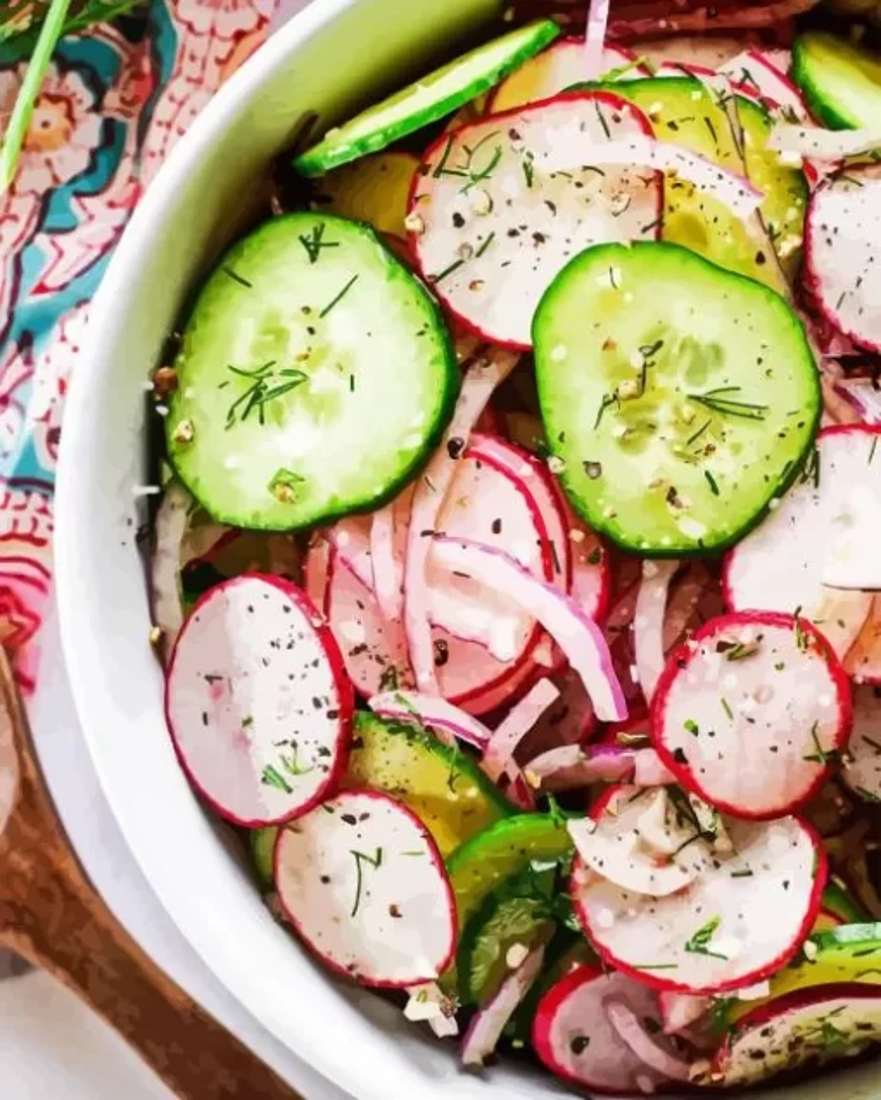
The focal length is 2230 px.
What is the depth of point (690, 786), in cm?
31.0
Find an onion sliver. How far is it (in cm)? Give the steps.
Position in the image: (546, 615)
Endpoints: (437, 536), (626, 705)
Apparent span = sqrt((626 - 437)^2 + (705 - 536)^2) = 254 px
Actual span ≈ 3.5 cm
Distance = focal length * actual span / apparent span = 2230 * 3.5 / 254 = 30.7 cm
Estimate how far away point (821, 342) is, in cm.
31.6
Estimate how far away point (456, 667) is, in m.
0.319
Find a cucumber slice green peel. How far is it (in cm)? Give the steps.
Position in the image: (308, 379)
Endpoints: (246, 527), (370, 230)
Apparent span = sqrt((370 - 246)^2 + (527 - 230)^2) = 322 px
Actual span ≈ 4.6 cm
Distance = focal length * actual span / apparent span = 2230 * 4.6 / 322 = 31.9 cm
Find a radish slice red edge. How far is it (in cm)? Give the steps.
Position in the image: (519, 197)
Endpoints: (432, 287), (638, 109)
Apparent span = sqrt((638 - 432)^2 + (287 - 109)^2) = 272 px
Actual span ≈ 3.9 cm
Distance = focal length * actual span / apparent span = 2230 * 3.9 / 272 = 32.0 cm
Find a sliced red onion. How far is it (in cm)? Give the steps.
Position in the image: (432, 506)
Endpoints: (418, 686), (481, 358)
Apparent span = sqrt((481 - 418)^2 + (686 - 358)^2) = 334 px
Actual span ≈ 4.8 cm
Distance = focal length * actual span / apparent span = 2230 * 4.8 / 334 = 32.0 cm
